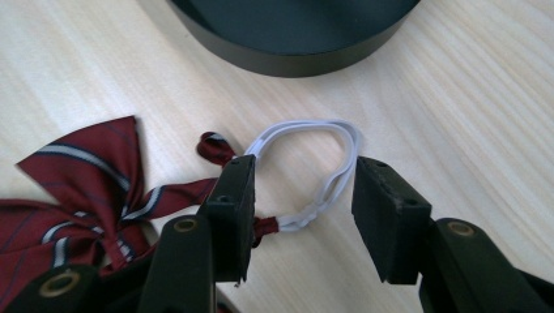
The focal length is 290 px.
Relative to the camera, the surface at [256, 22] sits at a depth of 6 inches.
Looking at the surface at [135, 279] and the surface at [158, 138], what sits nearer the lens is the surface at [135, 279].
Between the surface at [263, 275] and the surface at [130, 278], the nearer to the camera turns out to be the surface at [130, 278].
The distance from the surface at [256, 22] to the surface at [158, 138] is 3 inches.
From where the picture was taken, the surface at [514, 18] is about 6 inches away.
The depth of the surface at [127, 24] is 6 inches.
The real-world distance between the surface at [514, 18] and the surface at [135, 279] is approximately 9 inches.
